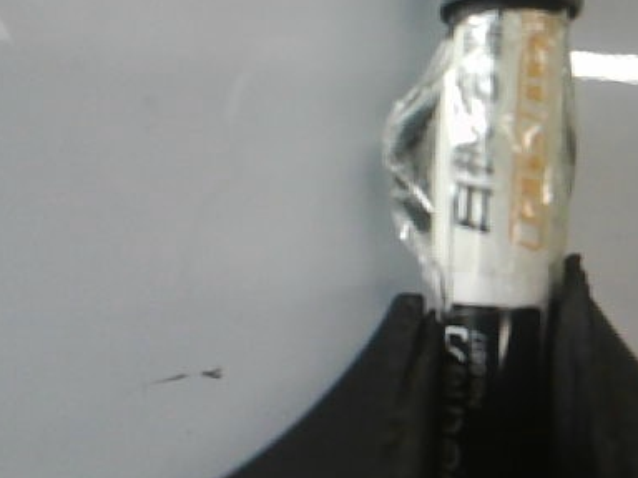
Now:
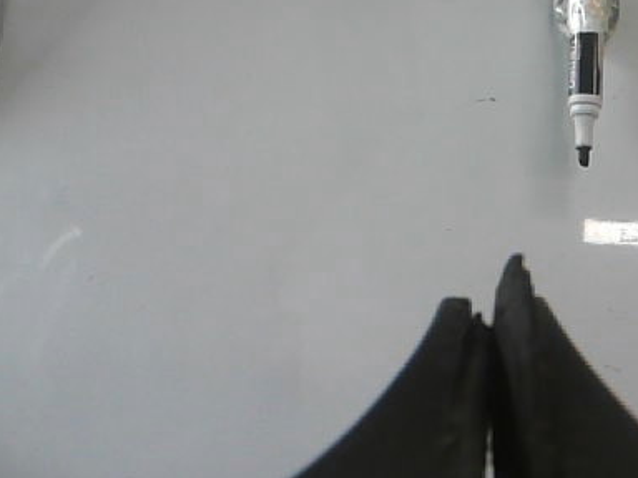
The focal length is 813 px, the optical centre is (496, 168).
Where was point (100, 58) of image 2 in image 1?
out of view
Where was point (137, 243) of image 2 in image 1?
out of view
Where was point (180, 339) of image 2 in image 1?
out of view
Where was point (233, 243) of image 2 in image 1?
out of view
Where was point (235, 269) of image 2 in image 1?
out of view
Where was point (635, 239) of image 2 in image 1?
out of view
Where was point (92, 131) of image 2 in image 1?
out of view
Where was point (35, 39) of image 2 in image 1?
out of view
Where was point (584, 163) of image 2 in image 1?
out of view
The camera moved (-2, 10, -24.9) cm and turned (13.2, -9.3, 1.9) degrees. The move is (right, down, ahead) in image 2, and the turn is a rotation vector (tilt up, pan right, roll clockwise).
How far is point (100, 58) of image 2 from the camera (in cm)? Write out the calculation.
Same point in image 1: out of view, so can't triangulate
Depth by eye ~ 39.1 cm
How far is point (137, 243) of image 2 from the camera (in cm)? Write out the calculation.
Same point in image 1: out of view, so can't triangulate
Depth by eye ~ 37.4 cm
